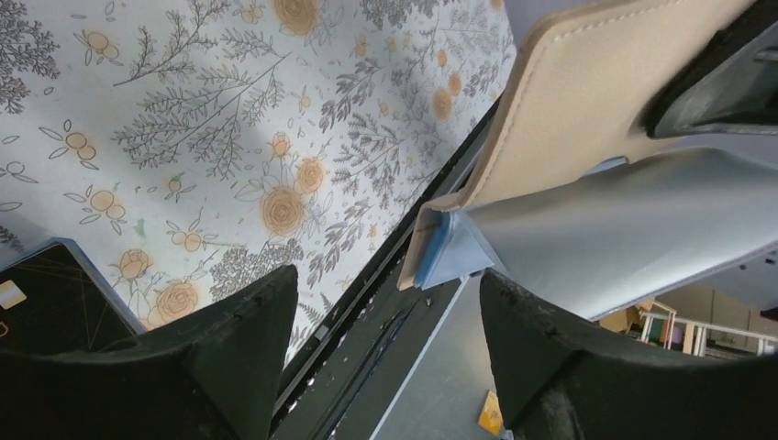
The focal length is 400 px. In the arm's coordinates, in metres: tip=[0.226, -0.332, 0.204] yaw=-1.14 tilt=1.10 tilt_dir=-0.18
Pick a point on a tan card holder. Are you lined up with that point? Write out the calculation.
Tan card holder: at (604, 52)
Going straight down, the gripper lands at: (182, 241)
Gap right in the image ≈ -0.017 m (as if seen from straight overhead; perspective puts the point's pixel right of the landing spot)
Gap up in the image ≈ 0.059 m
Image right, in the arm's axes = (cos(yaw), sin(yaw)) = (cos(-1.14), sin(-1.14)) = (0.418, -0.909)
Image up, in the arm's axes = (-sin(yaw), cos(yaw)) = (0.909, 0.418)
Move = gap right · image right + gap up · image up = -0.017 · (0.418, -0.909) + 0.059 · (0.909, 0.418) = (0.047, 0.040) m
Target = tip + move = (0.226, -0.332) + (0.047, 0.040) = (0.273, -0.292) m
Distance to move = √(0.047² + 0.040²) = 0.062 m
Lined up (within 0.02 m)? 0.062 ≥ 0.02, so no
